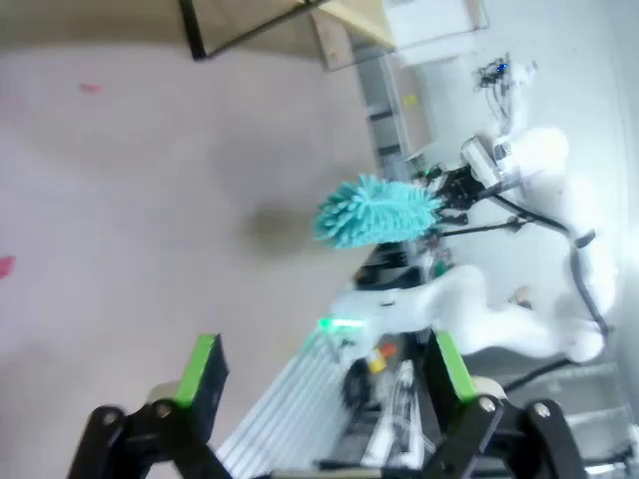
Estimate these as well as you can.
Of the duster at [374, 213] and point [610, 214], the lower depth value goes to the duster at [374, 213].
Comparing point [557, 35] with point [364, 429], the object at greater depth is point [557, 35].
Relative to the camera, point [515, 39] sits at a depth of 261 cm.
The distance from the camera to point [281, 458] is 67 cm.
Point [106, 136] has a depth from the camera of 28 cm.
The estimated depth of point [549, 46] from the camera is 251 cm.
